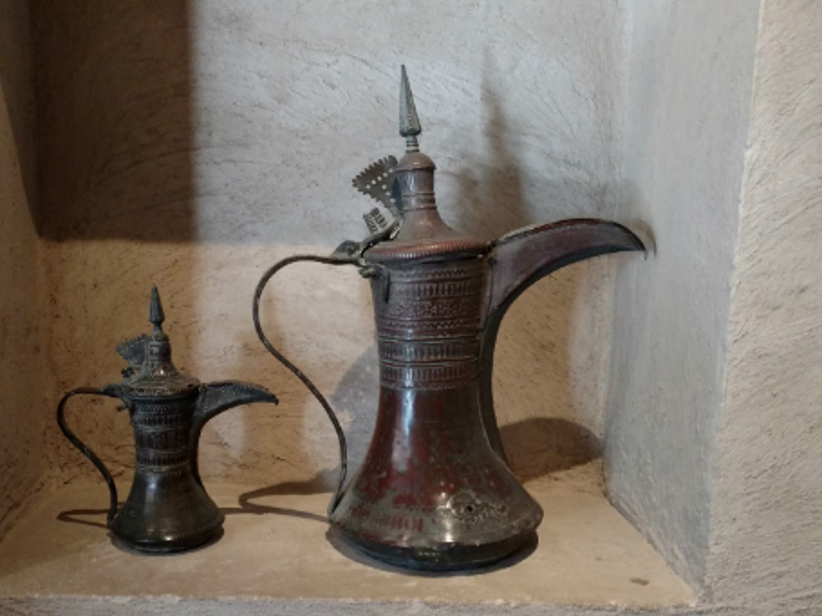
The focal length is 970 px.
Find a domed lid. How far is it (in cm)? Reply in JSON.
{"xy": [420, 203], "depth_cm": 70.7}
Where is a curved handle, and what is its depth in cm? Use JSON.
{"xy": [295, 369], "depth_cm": 72.2}
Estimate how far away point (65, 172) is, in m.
0.84
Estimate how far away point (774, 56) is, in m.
0.59
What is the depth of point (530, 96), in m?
0.82
